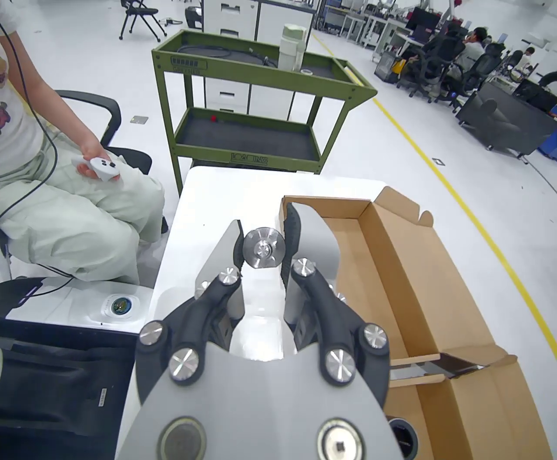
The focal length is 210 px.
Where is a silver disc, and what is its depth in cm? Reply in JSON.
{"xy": [264, 251], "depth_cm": 11.1}
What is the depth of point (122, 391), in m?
0.53
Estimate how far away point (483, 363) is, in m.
0.27
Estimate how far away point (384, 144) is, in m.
2.05
